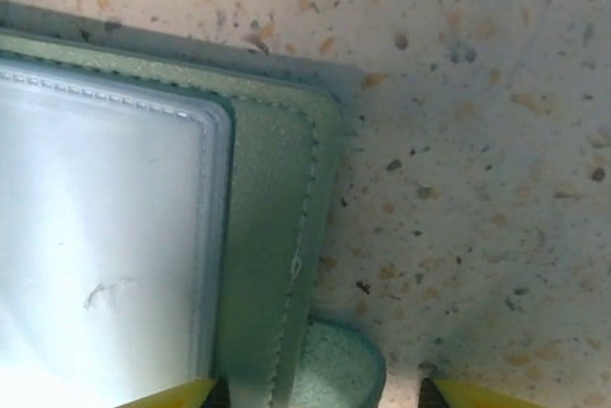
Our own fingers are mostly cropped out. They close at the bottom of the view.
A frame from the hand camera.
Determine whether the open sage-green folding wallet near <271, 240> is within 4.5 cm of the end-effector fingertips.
Yes
